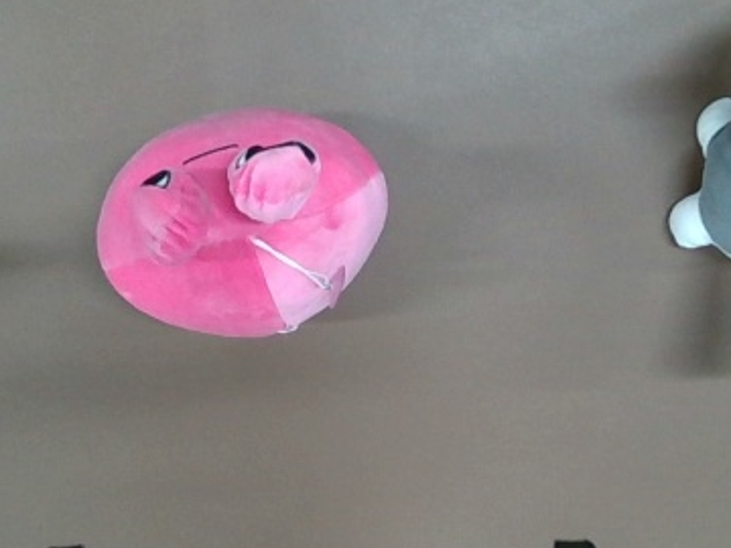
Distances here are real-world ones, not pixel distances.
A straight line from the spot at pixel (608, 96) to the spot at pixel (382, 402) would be 11.5 inches long.
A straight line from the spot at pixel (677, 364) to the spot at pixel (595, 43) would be 10.1 inches long.
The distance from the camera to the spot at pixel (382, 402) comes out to 24.7 inches.
